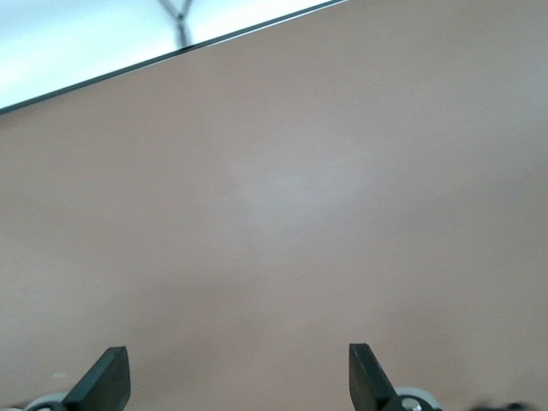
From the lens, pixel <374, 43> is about 581 millimeters away.
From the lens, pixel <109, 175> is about 517 millimeters away.
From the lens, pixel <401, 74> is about 582 millimeters away.
